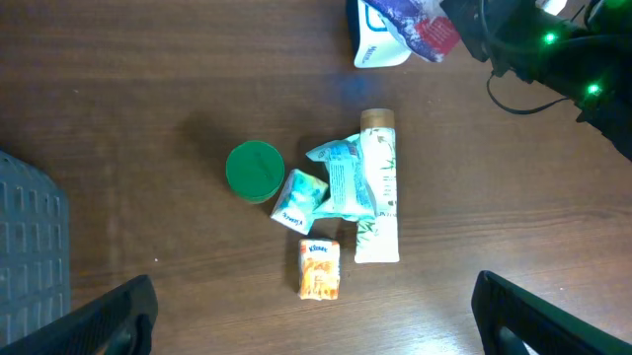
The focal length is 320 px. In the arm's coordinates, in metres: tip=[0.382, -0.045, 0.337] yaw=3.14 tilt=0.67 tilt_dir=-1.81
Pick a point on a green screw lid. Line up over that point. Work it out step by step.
Green screw lid: at (255, 168)
Spot straight below the gripper: (267, 251)
Gap right in the picture ≈ -0.021 m
Gap up in the picture ≈ 0.095 m
Picture right, in the arm's axes = (cos(yaw), sin(yaw)) = (cos(3.14), sin(3.14)) = (-1.000, 0.002)
Picture up, in the arm's axes = (-sin(yaw), cos(yaw)) = (-0.002, -1.000)
Move = gap right · picture right + gap up · picture up = -0.021 · (-1.000, 0.002) + 0.095 · (-0.002, -1.000) = (0.021, -0.095) m
New position = tip + move = (0.382, -0.045) + (0.021, -0.095) = (0.403, -0.140) m
Length of the move = √(0.021² + (-0.095)²) = 0.097 m
Lined up to begin with (within 0.02 m)? 0.097 ≥ 0.02, so no
